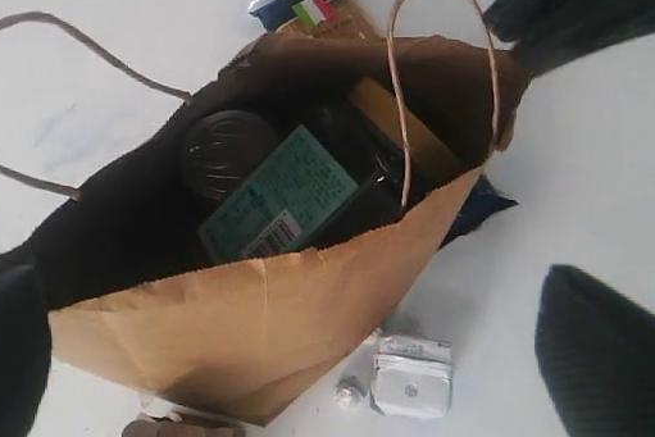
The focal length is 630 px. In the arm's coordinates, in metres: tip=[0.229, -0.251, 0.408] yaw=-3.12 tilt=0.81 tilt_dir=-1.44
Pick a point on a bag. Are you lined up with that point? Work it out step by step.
Bag: pixel (230, 340)
Spot straight below the gripper: (347, 408)
Error right in the image: about -0.055 m
Error up in the image: about 0.024 m
Image right, in the arm's axes = (cos(yaw), sin(yaw)) = (cos(-3.12), sin(-3.12)) = (-1.000, -0.022)
Image up, in the arm's axes = (-sin(yaw), cos(yaw)) = (0.022, -1.000)
Move = error right * image right + error up * image up = -0.055 * (-1.000, -0.022) + 0.024 * (0.022, -1.000) = (0.056, -0.023) m
New position = tip + move = (0.229, -0.251) + (0.056, -0.023) = (0.285, -0.274) m
Distance to move = sqrt(0.056^2 + (-0.023)^2) = 0.061 m
Lined up (within 0.02 m)? 0.061 >= 0.02, so no
